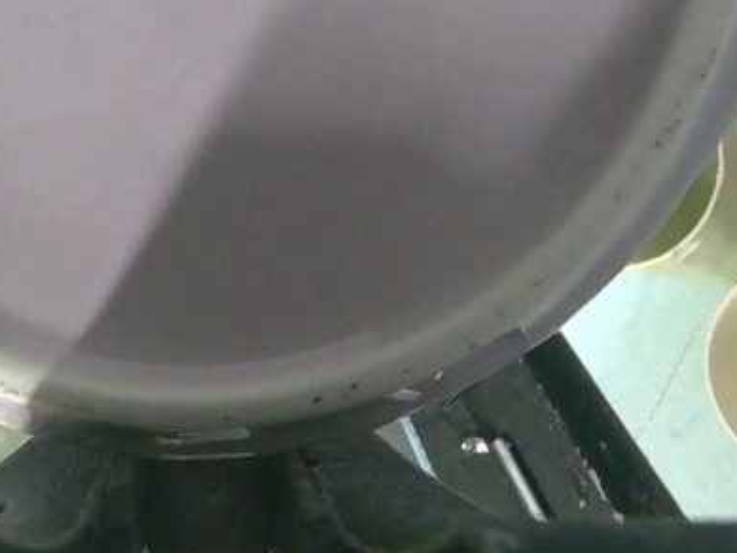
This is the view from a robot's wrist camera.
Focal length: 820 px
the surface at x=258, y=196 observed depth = 8.5 centimetres.
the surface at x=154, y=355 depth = 8.5 centimetres.
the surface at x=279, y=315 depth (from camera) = 8.7 centimetres.
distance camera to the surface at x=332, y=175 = 8.6 centimetres.
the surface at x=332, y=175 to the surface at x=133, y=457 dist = 3.6 centimetres.
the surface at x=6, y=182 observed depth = 7.9 centimetres.
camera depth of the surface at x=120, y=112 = 8.0 centimetres.
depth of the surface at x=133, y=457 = 8.2 centimetres.
